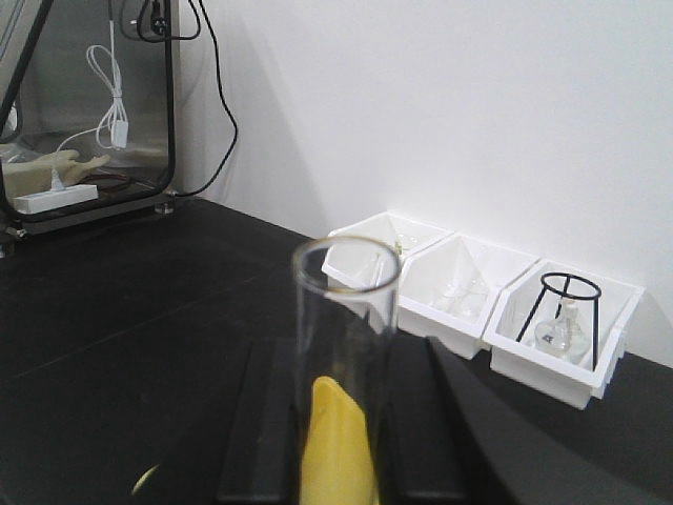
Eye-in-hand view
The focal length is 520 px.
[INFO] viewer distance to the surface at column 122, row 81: 1.10 meters
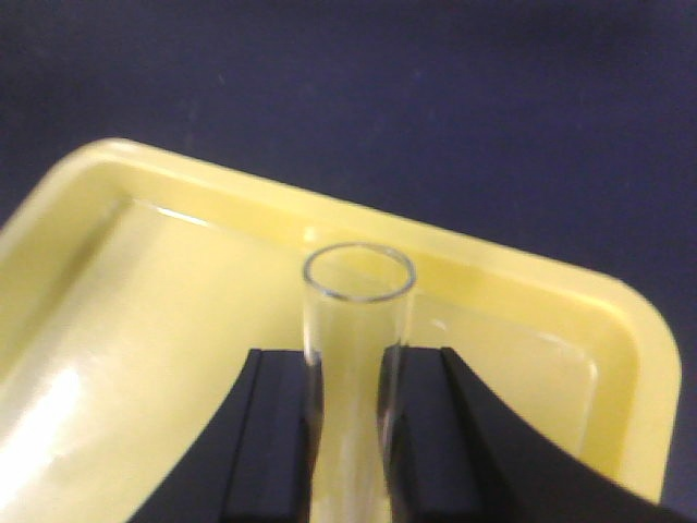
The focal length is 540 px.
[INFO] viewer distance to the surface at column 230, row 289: 0.29 meters
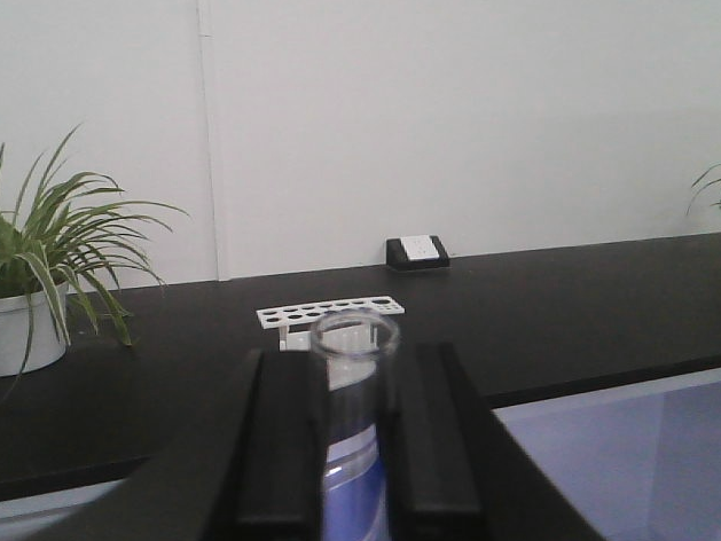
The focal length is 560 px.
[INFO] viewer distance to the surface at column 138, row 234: 1.22 meters
